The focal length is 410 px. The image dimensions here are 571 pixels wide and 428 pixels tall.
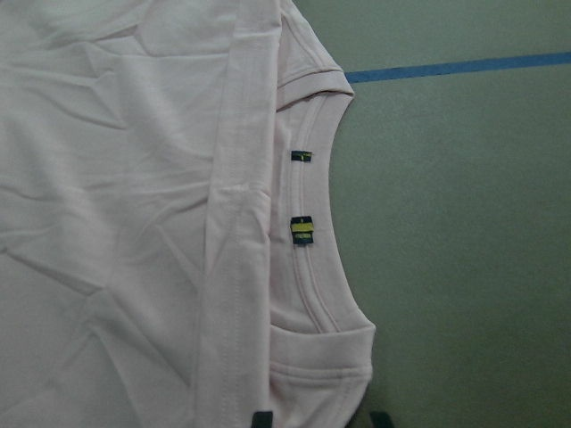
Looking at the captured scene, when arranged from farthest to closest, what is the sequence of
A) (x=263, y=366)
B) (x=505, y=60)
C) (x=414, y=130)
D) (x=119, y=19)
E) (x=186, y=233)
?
(x=119, y=19), (x=505, y=60), (x=414, y=130), (x=186, y=233), (x=263, y=366)

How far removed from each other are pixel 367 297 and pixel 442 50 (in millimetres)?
186

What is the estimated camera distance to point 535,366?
0.188 metres

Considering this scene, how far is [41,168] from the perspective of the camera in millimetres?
265

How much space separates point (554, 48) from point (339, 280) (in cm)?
22.1

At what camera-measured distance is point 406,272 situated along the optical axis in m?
0.214

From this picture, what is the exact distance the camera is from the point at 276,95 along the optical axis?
272 millimetres

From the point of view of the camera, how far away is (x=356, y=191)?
0.239 meters

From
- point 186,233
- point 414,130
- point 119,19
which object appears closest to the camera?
point 186,233

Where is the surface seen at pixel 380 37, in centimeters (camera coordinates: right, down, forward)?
(6.7, -12.6, 29.7)

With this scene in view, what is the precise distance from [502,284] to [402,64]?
0.524ft

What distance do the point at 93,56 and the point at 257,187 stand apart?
180 mm

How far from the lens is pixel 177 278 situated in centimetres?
22.1

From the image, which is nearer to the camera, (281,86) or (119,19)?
(281,86)

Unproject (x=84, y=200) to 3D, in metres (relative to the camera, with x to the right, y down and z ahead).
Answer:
(-0.123, -0.008, 0.250)

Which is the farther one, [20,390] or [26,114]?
[26,114]

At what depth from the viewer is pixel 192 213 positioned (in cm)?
23.9

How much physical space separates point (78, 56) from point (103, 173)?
4.60 inches

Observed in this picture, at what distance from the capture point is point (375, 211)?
23.2cm

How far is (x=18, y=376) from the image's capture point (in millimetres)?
205

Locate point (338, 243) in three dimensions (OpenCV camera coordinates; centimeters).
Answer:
(2.8, 1.7, 22.5)

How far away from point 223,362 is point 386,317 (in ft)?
0.270

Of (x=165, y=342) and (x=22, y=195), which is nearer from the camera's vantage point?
(x=165, y=342)
